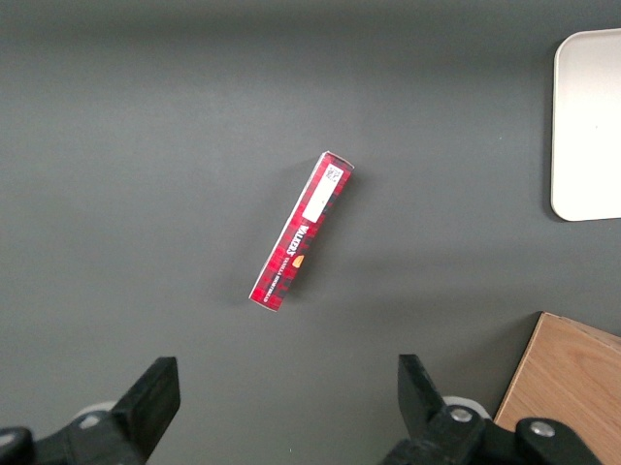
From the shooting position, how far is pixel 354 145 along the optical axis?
537mm

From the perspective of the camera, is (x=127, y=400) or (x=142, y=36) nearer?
(x=127, y=400)

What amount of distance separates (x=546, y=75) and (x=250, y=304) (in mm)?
542

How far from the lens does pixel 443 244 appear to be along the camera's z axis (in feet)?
1.84

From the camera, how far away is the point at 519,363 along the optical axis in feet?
1.95

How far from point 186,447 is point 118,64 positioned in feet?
1.94

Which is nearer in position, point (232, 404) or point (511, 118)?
point (511, 118)

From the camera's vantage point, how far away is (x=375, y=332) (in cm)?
58.5

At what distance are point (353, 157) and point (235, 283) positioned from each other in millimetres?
256

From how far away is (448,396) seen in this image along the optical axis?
0.63 metres

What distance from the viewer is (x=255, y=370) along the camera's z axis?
589 millimetres

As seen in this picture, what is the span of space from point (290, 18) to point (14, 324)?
607mm

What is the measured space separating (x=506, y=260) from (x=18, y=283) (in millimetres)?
734

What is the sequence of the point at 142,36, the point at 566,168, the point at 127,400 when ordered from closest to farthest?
the point at 127,400 < the point at 142,36 < the point at 566,168

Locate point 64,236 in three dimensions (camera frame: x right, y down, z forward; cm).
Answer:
(-36.6, -0.1, 55.0)

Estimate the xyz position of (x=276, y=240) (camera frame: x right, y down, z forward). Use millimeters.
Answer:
(-55, 5, 562)

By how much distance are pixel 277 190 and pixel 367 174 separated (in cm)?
13.2

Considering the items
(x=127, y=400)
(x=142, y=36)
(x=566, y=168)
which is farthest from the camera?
(x=566, y=168)

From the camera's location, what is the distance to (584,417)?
46.3 cm

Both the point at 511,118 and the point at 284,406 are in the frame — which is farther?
the point at 284,406

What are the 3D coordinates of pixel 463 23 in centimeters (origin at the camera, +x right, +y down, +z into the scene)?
(20.6, -29.4, 51.3)

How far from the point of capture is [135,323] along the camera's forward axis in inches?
22.56

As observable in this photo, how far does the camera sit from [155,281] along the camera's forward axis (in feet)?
1.85
